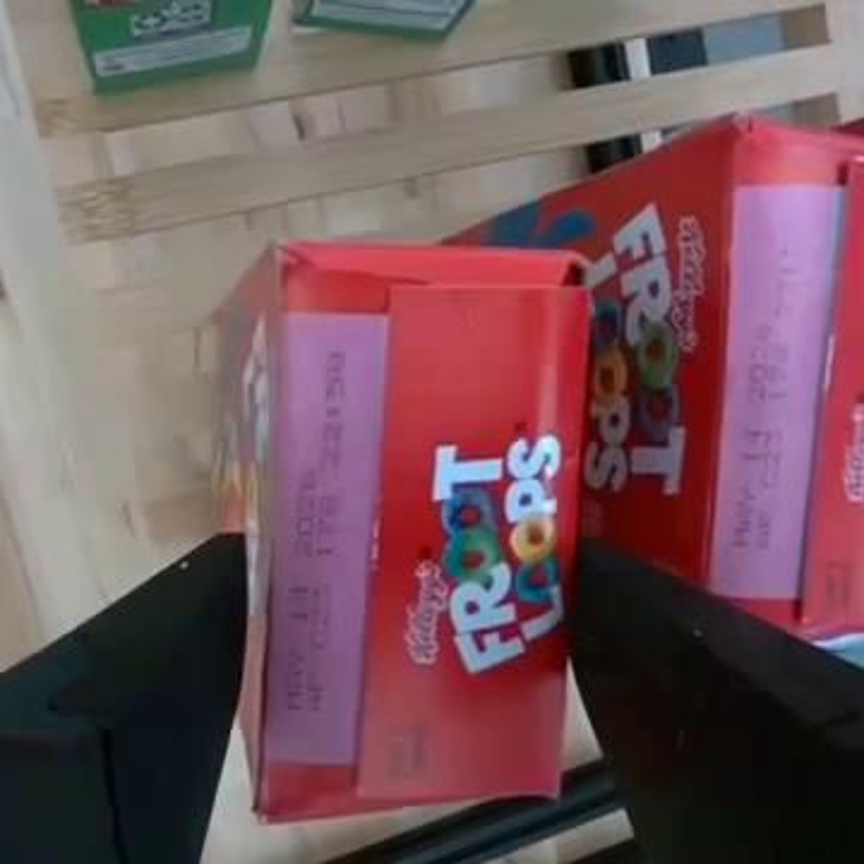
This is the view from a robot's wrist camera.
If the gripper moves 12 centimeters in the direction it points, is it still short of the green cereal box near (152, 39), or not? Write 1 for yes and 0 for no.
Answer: 0
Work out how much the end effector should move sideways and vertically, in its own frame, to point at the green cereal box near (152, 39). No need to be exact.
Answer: It's 5 centimeters to the left and 8 centimeters up.
